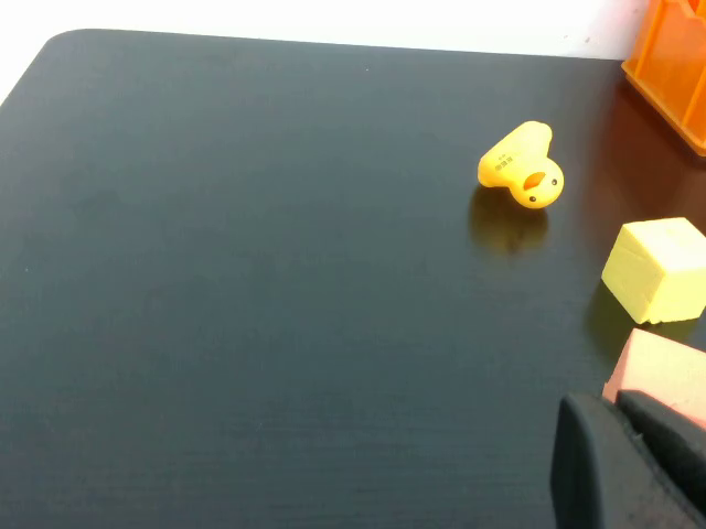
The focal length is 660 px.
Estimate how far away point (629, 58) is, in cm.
60.2
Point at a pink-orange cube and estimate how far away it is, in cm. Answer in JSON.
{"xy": [661, 374], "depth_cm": 25.3}
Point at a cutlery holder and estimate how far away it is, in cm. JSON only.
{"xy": [672, 67], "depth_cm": 49.7}
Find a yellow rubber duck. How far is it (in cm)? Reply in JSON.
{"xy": [521, 165], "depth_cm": 38.0}
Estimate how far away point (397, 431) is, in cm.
26.7
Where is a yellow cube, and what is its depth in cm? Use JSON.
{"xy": [659, 269], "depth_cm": 30.7}
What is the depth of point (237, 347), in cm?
29.6
